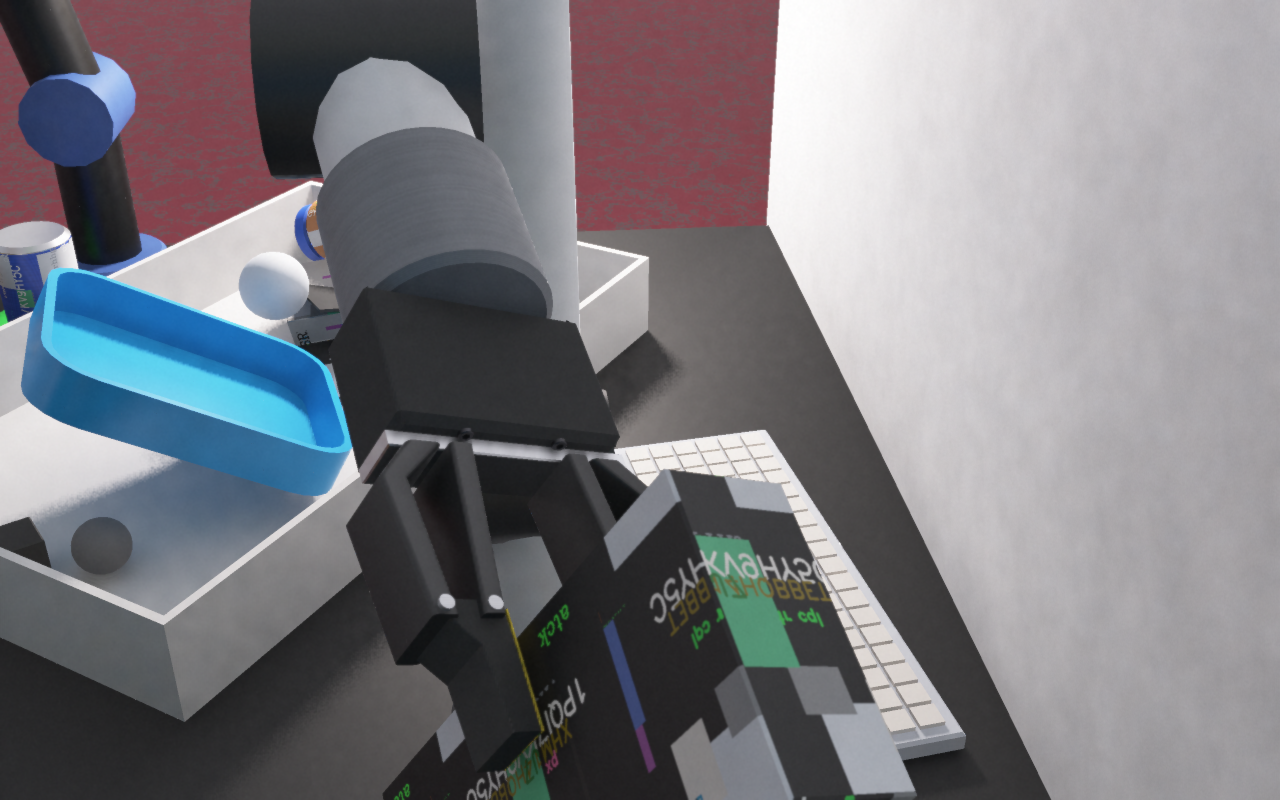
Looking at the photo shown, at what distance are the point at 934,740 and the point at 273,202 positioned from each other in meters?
0.874

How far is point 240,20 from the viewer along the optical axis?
194.64 inches

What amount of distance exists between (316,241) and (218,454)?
379 mm

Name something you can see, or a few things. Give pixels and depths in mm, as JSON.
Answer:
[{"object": "tray", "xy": [185, 373], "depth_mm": 1028}]

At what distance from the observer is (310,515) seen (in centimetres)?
86.8

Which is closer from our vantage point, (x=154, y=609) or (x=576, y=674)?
(x=576, y=674)

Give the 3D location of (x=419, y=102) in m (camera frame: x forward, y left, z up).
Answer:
(0.480, 0.079, 0.107)

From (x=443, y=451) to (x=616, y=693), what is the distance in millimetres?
105

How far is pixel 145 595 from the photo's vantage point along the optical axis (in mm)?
908

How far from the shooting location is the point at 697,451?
105.3 cm

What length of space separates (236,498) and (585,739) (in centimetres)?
73.6

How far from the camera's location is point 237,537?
966 millimetres

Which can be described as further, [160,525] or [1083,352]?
[160,525]

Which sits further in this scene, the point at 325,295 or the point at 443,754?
the point at 325,295

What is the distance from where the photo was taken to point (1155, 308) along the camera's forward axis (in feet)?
2.005

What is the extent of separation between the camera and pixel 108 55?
4524mm

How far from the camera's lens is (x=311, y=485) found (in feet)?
3.115

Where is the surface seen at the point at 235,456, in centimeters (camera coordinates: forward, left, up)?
(91.8, 27.9, -3.9)
